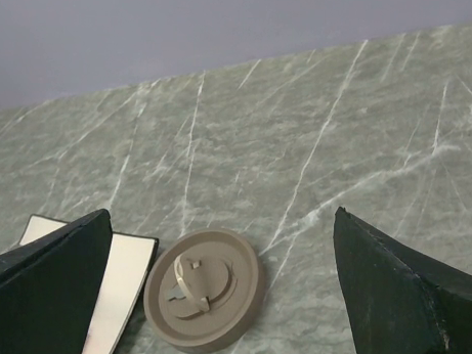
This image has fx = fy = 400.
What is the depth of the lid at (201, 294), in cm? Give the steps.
Physical size ≈ 11.0 cm
Opposite edges: (160, 336), (250, 246)
Size in the image = √((250 - 160)² + (336 - 246)²) = 127 px
Distance from the camera = focal length × physical size / size in the image = 400 × 11.0 / 127 = 34.6 cm
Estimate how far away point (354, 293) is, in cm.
12.0
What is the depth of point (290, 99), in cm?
50.5
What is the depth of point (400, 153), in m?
0.392
